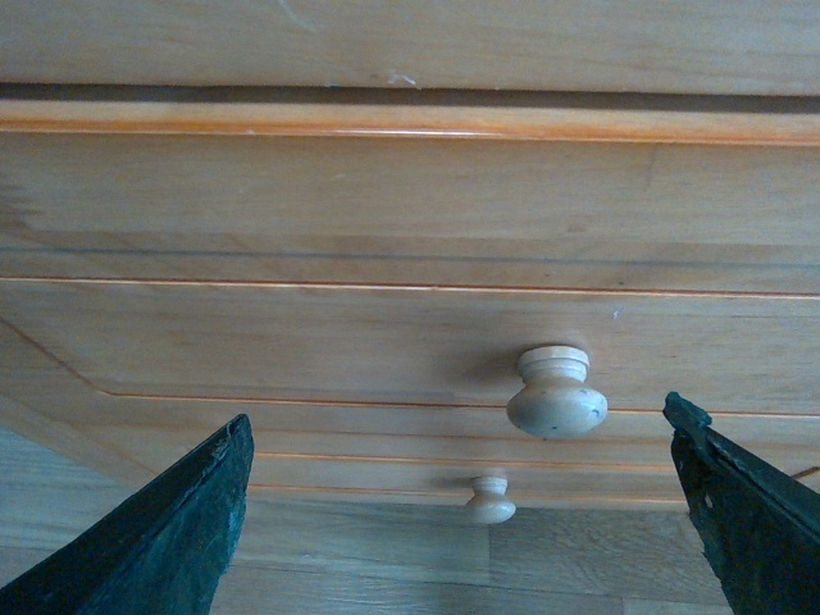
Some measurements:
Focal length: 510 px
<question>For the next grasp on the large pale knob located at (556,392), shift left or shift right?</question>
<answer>right</answer>
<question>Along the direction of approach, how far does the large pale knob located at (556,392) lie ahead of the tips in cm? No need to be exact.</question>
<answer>2 cm</answer>
